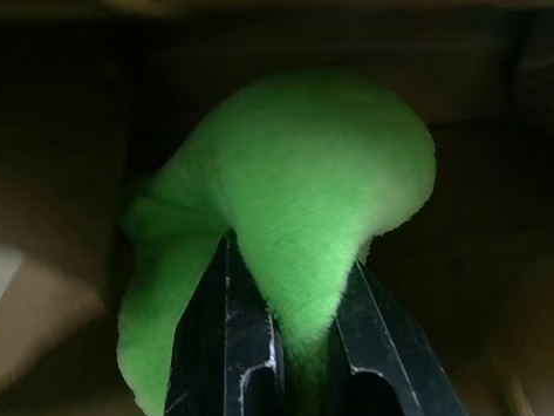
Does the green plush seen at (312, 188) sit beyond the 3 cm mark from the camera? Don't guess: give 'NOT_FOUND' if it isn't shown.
Yes
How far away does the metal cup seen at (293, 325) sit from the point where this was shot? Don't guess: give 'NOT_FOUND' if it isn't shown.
NOT_FOUND
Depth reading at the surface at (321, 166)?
7.4 cm
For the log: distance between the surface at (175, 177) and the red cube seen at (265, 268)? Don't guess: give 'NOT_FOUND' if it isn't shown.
NOT_FOUND
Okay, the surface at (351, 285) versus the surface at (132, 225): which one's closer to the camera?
The surface at (351, 285)
